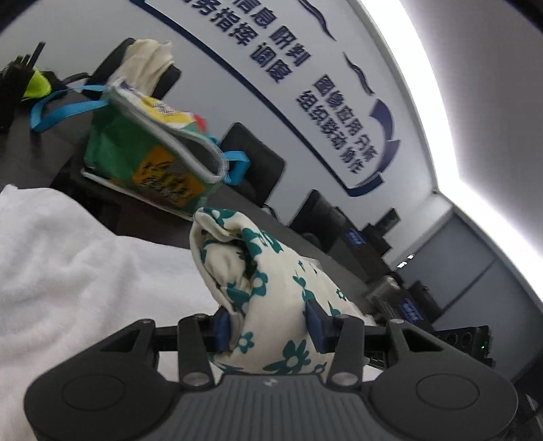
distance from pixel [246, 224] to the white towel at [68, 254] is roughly 20.2 cm
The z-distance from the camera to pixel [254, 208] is 95.5 cm.
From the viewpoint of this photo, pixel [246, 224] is 14.3 cm away.
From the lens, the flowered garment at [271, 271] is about 13.2 cm away.
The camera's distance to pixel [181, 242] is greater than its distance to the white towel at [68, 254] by 23.9 cm.
